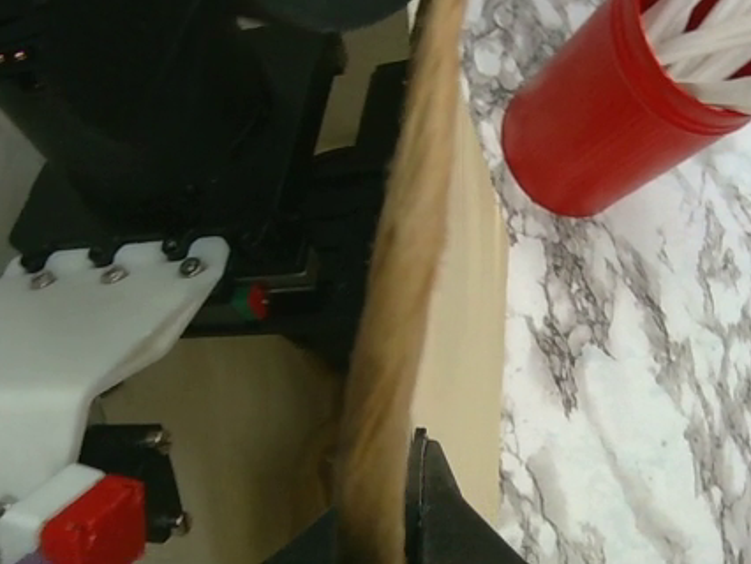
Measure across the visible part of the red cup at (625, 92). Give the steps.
Real span ≈ 9.7 cm
Endpoints: (585, 25), (670, 167)
Span in the image = sqrt((670 - 585)^2 + (167 - 25)^2) = 165 px
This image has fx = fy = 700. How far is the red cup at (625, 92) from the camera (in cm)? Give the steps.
Distance from the camera = focal length * real span / span in the image = 700 * 9.7 / 165 = 41.2 cm
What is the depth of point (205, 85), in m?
0.150
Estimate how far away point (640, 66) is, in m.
0.353
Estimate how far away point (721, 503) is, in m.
0.514
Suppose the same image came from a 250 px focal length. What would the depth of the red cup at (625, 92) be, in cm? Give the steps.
Distance from the camera = focal length * real span / span in the image = 250 * 9.7 / 165 = 14.7 cm
